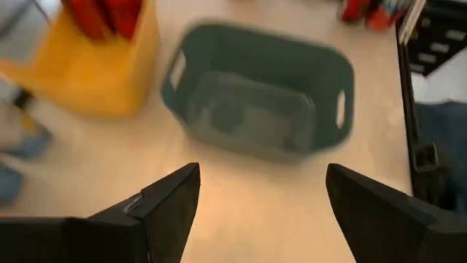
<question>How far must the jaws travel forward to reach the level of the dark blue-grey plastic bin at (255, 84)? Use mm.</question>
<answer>~386 millimeters</answer>
